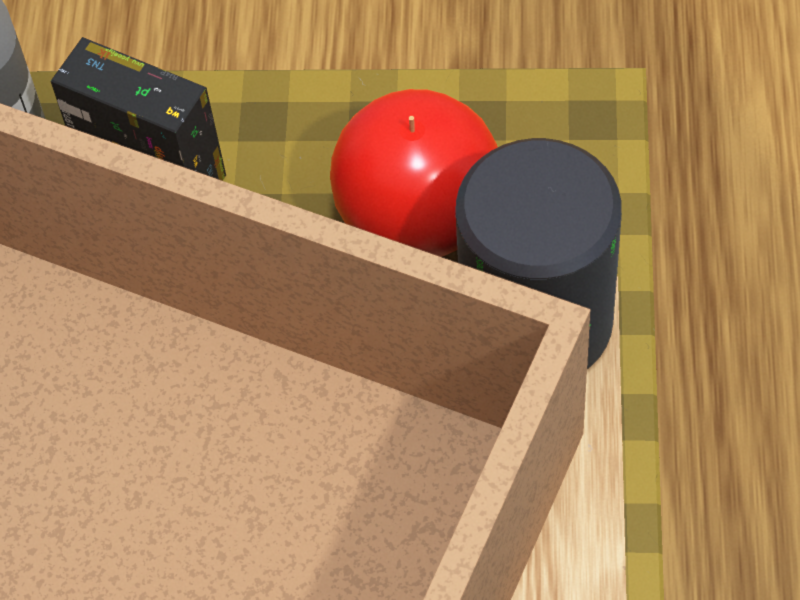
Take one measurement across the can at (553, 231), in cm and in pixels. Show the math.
Real span ≈ 8.7 cm
Edges: (473, 166), (616, 283)
Apparent span = √((616 - 473)² + (283 - 166)²) = 185 px
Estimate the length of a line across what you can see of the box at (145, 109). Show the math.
Real span ≈ 8.5 cm
Edges: (55, 74), (217, 138)
Apparent span = √((217 - 55)² + (138 - 74)²) = 174 px
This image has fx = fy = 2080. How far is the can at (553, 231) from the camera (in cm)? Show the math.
Distance = focal length × real span / apparent span = 2080 × 8.7 / 185 = 97.8 cm
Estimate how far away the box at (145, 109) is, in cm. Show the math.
Distance = focal length × real span / apparent span = 2080 × 8.5 / 174 = 101.6 cm
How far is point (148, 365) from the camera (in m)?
1.018
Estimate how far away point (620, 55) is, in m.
1.846
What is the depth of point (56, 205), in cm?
99.0
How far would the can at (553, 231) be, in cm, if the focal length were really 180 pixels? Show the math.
Distance = focal length × real span / apparent span = 180 × 8.7 / 185 = 8.5 cm
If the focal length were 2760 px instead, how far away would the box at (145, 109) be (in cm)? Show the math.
Distance = focal length × real span / apparent span = 2760 × 8.5 / 174 = 134.8 cm
